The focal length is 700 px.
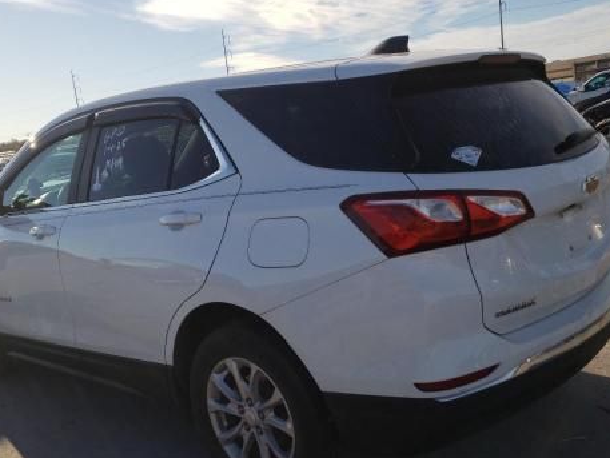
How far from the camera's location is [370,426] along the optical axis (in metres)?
2.47

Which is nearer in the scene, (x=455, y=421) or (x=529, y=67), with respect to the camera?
(x=455, y=421)

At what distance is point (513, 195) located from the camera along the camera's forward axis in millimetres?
2459

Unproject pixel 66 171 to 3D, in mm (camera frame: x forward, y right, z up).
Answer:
(3914, -1349, 324)

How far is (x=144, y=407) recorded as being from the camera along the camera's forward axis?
13.7 feet

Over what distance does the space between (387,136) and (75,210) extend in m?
1.91

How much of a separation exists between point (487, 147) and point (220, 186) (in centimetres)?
107

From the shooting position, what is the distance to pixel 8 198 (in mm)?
4394

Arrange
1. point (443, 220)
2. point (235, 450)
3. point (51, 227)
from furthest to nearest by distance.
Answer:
point (51, 227) > point (235, 450) > point (443, 220)

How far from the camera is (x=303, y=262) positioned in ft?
8.25

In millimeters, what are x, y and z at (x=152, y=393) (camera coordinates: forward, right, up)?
(3320, -732, -790)

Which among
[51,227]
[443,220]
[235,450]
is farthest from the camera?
[51,227]

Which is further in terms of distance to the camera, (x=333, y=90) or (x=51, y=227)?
(x=51, y=227)

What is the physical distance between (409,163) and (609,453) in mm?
1668

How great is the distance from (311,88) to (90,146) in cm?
151

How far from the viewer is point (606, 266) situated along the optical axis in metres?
2.99

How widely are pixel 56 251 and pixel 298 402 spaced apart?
177 centimetres

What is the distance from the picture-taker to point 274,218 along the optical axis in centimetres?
264

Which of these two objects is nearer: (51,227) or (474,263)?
(474,263)

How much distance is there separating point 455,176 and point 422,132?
0.74ft

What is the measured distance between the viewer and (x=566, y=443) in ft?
10.4

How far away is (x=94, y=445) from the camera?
3735 millimetres

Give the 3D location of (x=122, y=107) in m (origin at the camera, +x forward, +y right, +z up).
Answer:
(3.58, -0.94, 0.62)
